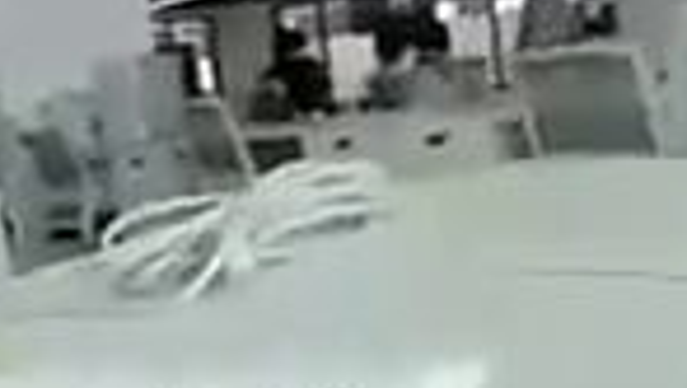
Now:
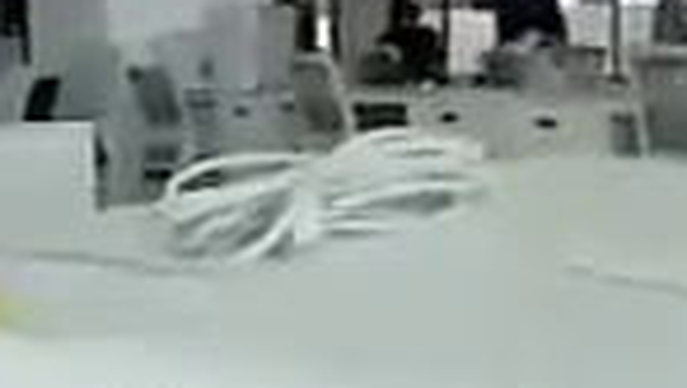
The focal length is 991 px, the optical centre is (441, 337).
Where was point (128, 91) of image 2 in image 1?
[23, 156]
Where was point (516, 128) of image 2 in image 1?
[410, 147]
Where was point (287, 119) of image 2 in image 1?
[182, 165]
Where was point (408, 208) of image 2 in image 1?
[327, 232]
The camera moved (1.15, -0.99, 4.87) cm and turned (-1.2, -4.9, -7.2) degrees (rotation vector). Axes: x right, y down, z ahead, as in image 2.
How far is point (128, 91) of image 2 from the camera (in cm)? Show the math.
Match in image 1: (23, 156)
Lens distortion: too large to triangulate
Depth ≈ 445.0 cm
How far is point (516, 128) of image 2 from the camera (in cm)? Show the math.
Match in image 1: (410, 147)
Lens distortion: small
With the camera's turn undone = (410, 147) rotated by (1.2, 4.9, 7.2) degrees = (520, 128)
Shift in x = 520 - 516 = 4 px, too small to triangulate
Depth ≈ 294.5 cm
